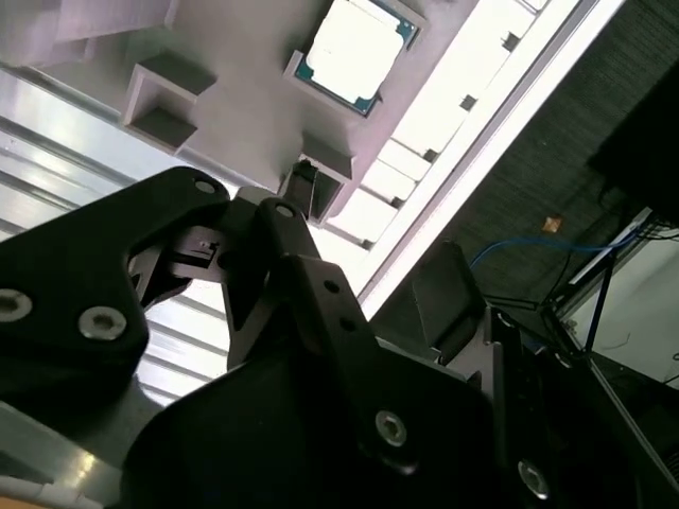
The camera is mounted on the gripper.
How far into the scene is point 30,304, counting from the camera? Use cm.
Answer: 6.0 cm
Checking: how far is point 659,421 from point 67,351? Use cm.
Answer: 204.2 cm
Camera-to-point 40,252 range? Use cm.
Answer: 6.9 cm
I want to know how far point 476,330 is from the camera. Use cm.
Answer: 12.0 cm
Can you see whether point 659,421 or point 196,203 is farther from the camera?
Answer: point 659,421
